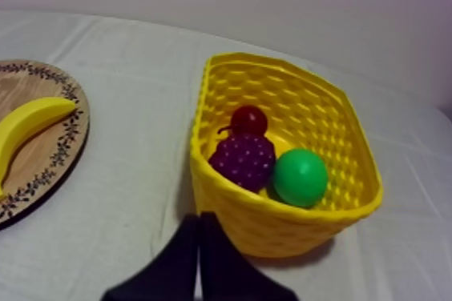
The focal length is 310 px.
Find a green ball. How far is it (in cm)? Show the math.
Position in the image: (300, 178)
Opposite edges: (272, 178), (328, 178)
Apparent span = 328 − 272 = 56 px
True span ≈ 6.1 cm
Distance from the camera = focal length × true span ÷ apparent span = 310 × 6.1 ÷ 56 = 33.8 cm
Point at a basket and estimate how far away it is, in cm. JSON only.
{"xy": [286, 224], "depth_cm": 22.2}
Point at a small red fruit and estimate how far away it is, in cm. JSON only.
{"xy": [249, 120], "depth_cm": 37.7}
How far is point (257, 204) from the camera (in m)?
0.21
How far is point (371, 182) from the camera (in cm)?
26.7
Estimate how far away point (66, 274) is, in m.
0.24
